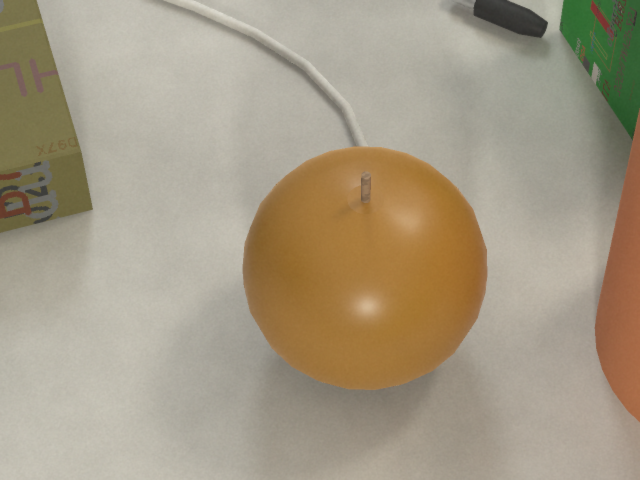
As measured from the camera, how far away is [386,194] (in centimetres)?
44.5

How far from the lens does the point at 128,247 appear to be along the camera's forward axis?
0.513 m

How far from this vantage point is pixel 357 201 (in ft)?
1.455

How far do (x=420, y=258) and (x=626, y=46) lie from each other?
0.395 feet

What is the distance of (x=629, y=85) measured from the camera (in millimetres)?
523

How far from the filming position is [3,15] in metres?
0.530

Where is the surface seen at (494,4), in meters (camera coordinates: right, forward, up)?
(0.057, 0.559, 0.078)

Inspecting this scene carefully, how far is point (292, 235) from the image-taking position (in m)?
0.444

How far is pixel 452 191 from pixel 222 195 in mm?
94

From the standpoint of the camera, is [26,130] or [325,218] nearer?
[325,218]

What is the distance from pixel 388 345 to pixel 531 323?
2.69 inches

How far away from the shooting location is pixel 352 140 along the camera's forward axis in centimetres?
53.6

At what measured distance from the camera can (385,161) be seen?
17.91 inches

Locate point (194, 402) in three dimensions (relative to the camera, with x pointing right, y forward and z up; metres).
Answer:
(-0.036, 0.480, -0.046)

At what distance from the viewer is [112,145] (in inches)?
21.12

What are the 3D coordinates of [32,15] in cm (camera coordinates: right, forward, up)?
(-9.0, 52.9, 7.0)

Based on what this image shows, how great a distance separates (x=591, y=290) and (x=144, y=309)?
132mm

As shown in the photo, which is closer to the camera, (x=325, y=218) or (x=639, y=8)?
(x=325, y=218)

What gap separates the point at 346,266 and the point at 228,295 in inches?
2.92

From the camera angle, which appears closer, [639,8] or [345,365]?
[345,365]

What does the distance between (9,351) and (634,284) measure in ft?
0.591
